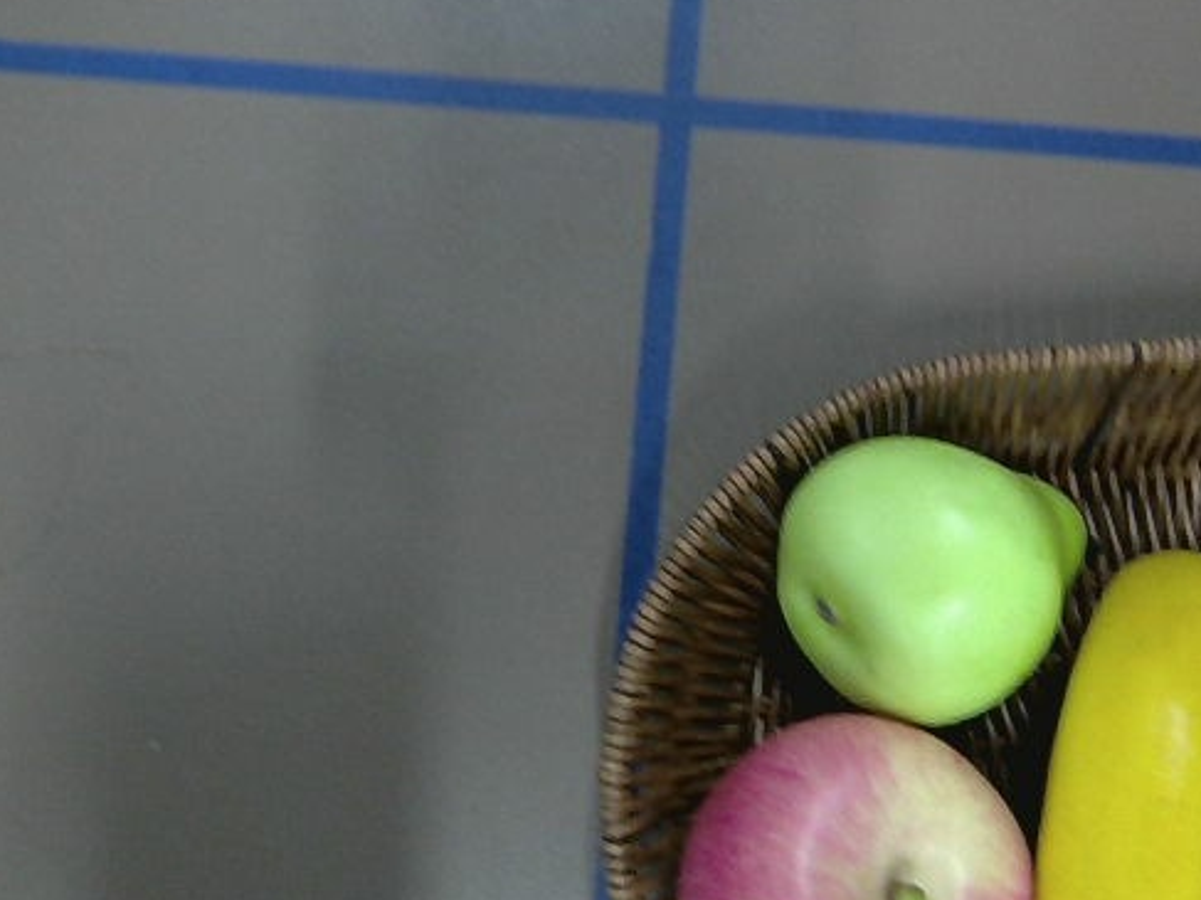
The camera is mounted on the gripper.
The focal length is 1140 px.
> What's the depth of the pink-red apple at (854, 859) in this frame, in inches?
10.0 in.
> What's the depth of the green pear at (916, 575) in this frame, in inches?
10.5 in.
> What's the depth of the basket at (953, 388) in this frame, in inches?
12.1 in.
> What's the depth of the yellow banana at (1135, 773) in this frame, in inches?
10.2 in.
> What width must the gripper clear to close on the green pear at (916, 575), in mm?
70 mm.
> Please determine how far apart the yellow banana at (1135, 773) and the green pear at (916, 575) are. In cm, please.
6.5 cm.
